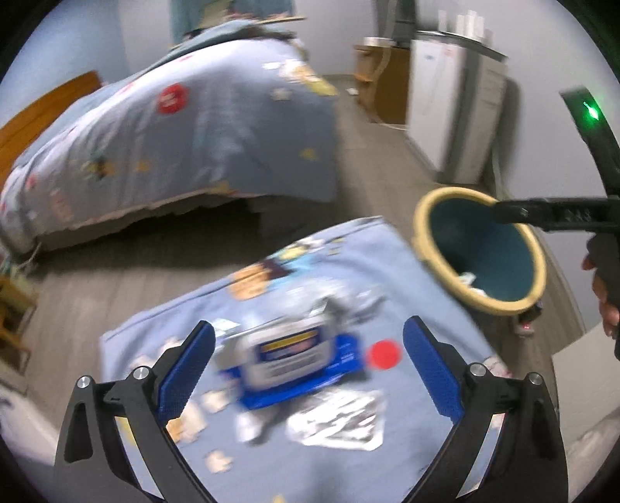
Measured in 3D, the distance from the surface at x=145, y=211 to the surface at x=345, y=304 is 65 centimetres.
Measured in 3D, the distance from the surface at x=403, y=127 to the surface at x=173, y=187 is 129 centimetres.
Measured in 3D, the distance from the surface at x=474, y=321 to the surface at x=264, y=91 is 53 centimetres.
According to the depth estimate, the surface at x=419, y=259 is 32 centimetres from the camera.
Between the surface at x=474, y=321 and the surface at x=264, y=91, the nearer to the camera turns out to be the surface at x=474, y=321.
